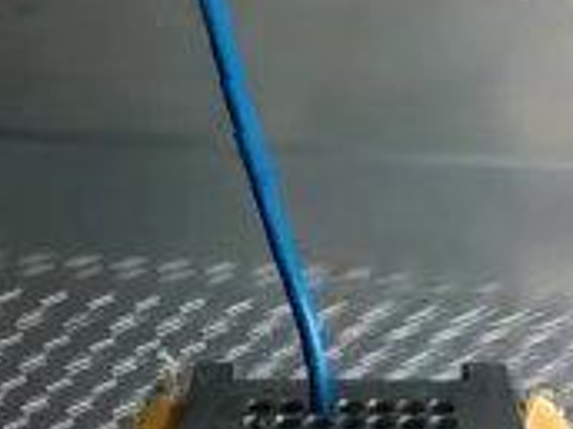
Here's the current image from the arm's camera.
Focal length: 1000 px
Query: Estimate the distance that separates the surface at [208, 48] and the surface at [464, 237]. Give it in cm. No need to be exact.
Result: 13
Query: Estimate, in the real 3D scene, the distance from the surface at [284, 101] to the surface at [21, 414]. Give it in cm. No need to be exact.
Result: 18
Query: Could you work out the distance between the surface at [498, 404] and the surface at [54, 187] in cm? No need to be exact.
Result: 34
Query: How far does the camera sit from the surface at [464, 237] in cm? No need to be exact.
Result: 42
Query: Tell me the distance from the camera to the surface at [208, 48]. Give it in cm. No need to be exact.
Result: 42
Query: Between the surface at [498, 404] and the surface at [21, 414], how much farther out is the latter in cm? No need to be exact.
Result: 33
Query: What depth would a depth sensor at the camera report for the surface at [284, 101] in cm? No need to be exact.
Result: 42
